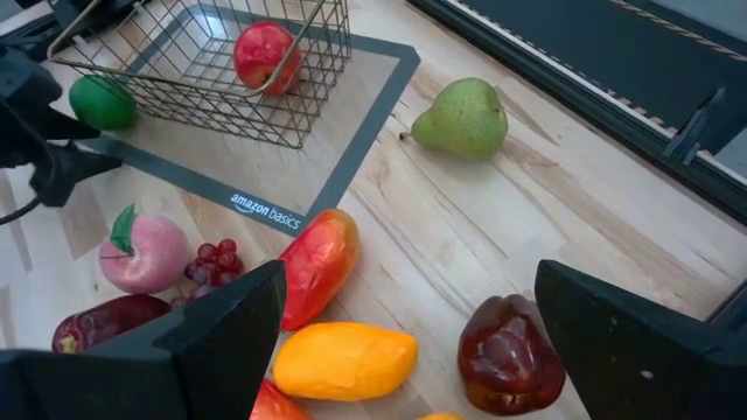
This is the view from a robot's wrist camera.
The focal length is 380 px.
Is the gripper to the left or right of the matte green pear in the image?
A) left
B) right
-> A)
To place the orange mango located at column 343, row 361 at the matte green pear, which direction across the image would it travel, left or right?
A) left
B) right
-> B)
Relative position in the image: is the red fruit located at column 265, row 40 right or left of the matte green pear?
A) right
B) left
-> B)
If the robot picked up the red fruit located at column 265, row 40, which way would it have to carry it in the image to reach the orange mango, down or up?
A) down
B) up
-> A)
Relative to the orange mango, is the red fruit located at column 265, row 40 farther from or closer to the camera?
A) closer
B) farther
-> B)
